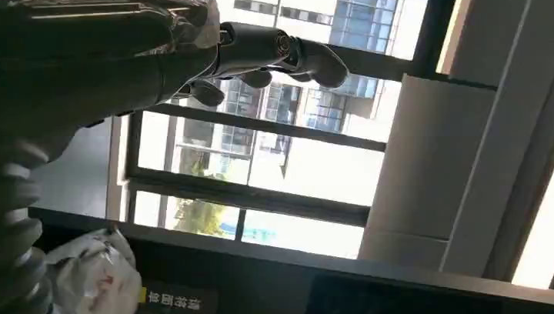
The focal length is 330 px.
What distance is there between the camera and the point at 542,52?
1.682 metres

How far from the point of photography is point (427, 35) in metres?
1.915

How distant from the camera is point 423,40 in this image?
192.0 cm

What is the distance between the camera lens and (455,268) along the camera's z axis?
1.830 m

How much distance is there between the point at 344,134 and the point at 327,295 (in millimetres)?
1746

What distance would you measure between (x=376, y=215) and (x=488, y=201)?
1.902 feet

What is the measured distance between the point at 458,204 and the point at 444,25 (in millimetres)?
1015

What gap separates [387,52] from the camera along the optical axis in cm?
197.1

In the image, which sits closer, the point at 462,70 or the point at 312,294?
the point at 312,294

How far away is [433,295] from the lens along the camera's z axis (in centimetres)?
36.4

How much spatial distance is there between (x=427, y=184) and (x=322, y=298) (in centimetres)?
169.8

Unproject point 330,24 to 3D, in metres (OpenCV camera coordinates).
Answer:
(0.311, -0.777, 1.965)

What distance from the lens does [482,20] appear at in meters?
1.786

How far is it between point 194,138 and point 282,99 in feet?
2.006

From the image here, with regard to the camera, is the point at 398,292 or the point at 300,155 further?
the point at 300,155

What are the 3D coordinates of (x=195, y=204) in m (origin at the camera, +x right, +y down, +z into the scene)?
(-0.534, 0.311, 2.150)

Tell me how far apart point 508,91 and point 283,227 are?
4.705 feet

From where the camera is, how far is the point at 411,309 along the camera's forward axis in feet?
1.195

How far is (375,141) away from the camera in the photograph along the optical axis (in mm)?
2034

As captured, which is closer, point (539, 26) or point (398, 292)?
point (398, 292)

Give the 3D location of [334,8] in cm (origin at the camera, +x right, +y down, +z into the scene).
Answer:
(33.1, -86.5, 195.0)
